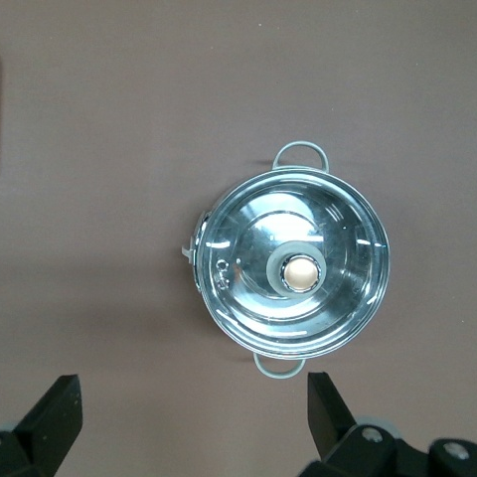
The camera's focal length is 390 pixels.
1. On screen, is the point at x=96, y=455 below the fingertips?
Yes.
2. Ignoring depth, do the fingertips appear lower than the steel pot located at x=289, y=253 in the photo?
Yes.
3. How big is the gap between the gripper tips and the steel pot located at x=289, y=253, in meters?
0.292 meters.
